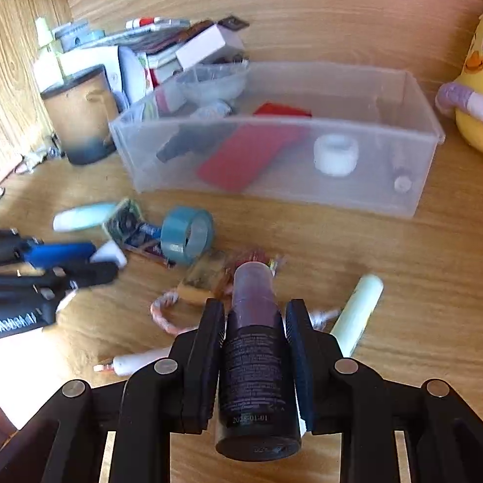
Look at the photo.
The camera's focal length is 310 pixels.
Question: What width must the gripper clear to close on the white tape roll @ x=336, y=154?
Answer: Roughly 3.1 cm.

